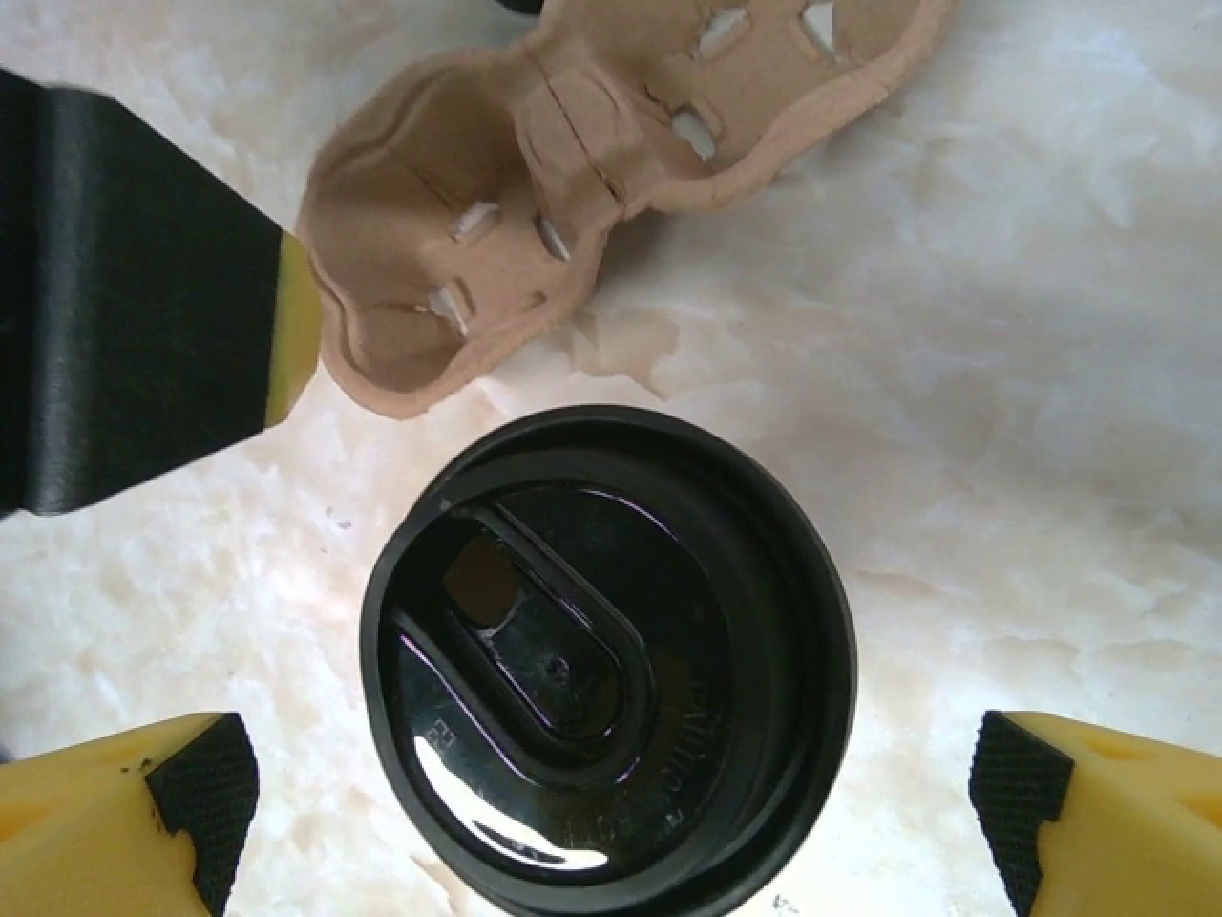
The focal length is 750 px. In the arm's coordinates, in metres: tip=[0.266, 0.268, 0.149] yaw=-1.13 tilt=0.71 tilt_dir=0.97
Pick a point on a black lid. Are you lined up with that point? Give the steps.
Black lid: at (608, 663)
Going straight down, the gripper lands at: (678, 717)
Gap right in the picture ≈ -0.012 m
Gap up in the picture ≈ 0.007 m
Picture right, in the arm's axes = (cos(yaw), sin(yaw)) = (cos(-1.13), sin(-1.13)) = (0.427, -0.904)
Picture up, in the arm's axes = (-sin(yaw), cos(yaw)) = (0.904, 0.427)
Move = gap right × picture right + gap up × picture up = -0.012 × (0.427, -0.904) + 0.007 × (0.904, 0.427) = (0.001, 0.014) m
Goal = tip + move = (0.266, 0.268) + (0.001, 0.014) = (0.267, 0.282) m
Length of the move = √(0.001² + 0.014²) = 0.014 m
Lined up (within 0.02 m)? 0.014 < 0.02, so yes
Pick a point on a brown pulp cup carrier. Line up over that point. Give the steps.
Brown pulp cup carrier: at (464, 205)
Going straight down, the gripper lands at: (678, 717)
Gap right in the picture ≈ -0.110 m
Gap up in the picture ≈ 0.154 m
Picture right, in the arm's axes = (cos(yaw), sin(yaw)) = (cos(-1.13), sin(-1.13)) = (0.427, -0.904)
Picture up, in the arm's axes = (-sin(yaw), cos(yaw)) = (0.904, 0.427)
Move = gap right × picture right + gap up × picture up = -0.110 × (0.427, -0.904) + 0.154 × (0.904, 0.427) = (0.092, 0.165) m
Goal = tip + move = (0.266, 0.268) + (0.092, 0.165) = (0.358, 0.433) m
Length of the move = √(0.092² + 0.165²) = 0.189 m
Lined up already (within 0.02 m)? 0.189 ≥ 0.02, so no
